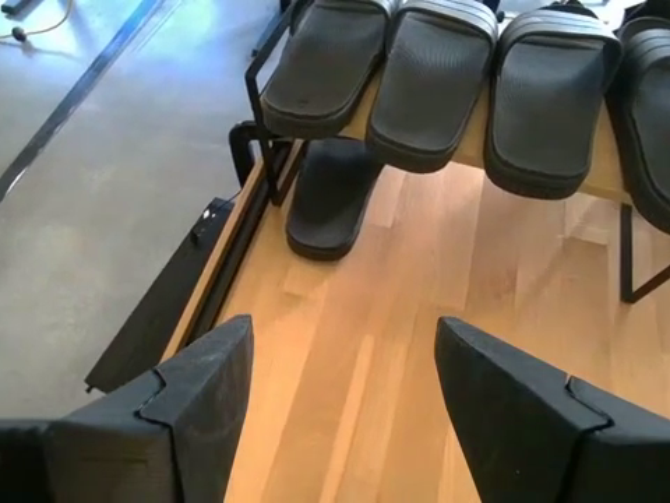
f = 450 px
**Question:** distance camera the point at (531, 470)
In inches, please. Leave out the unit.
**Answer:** 2.8

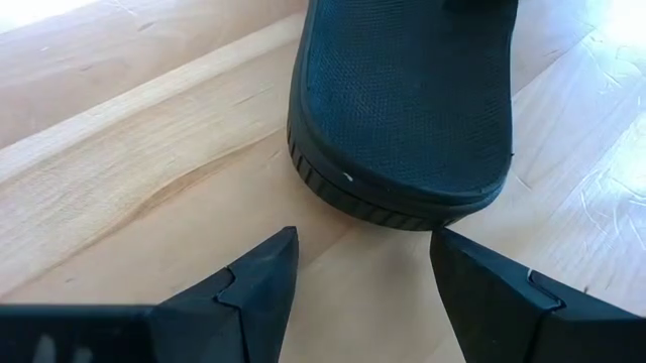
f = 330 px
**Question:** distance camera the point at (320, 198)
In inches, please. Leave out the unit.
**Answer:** 4.8

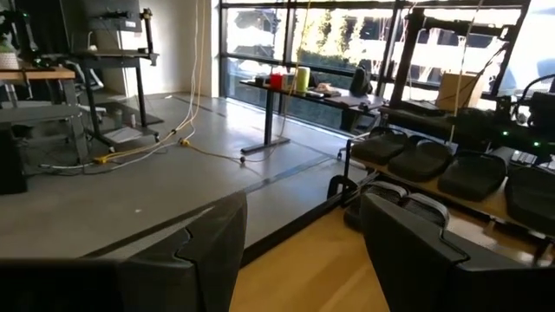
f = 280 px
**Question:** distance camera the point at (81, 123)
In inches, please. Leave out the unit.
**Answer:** 101.6

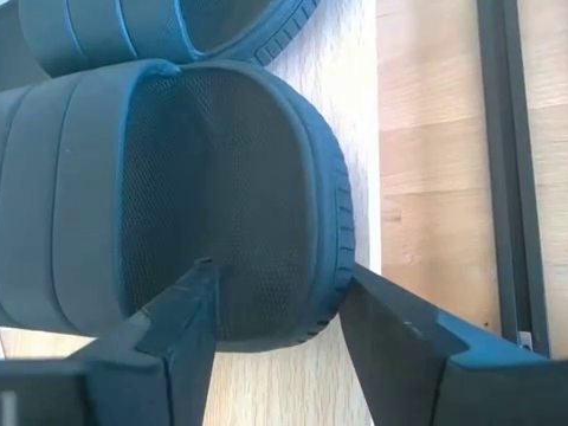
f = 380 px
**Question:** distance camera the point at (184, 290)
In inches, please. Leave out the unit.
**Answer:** 3.1

